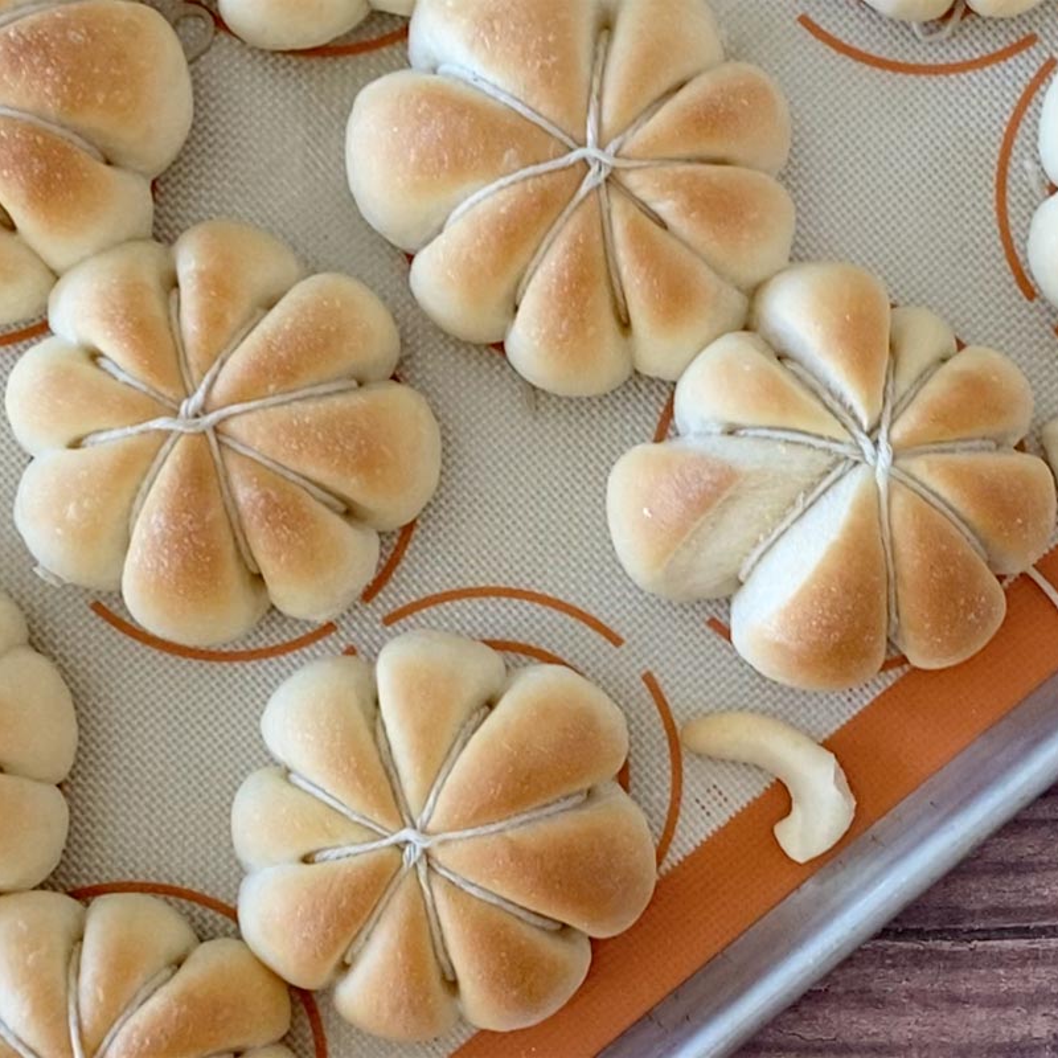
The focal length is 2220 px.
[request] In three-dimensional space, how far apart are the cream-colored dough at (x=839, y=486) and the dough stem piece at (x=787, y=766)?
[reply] roughly 0.062 m
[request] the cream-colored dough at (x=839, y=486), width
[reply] roughly 0.091 m
